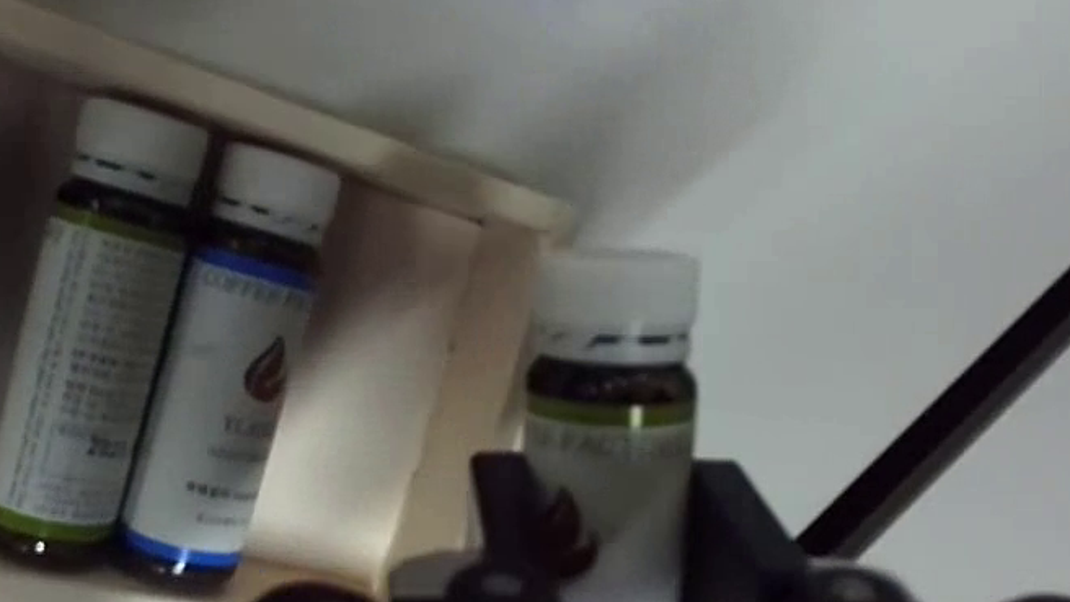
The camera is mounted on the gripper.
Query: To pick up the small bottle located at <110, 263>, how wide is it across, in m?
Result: It measures about 0.023 meters.
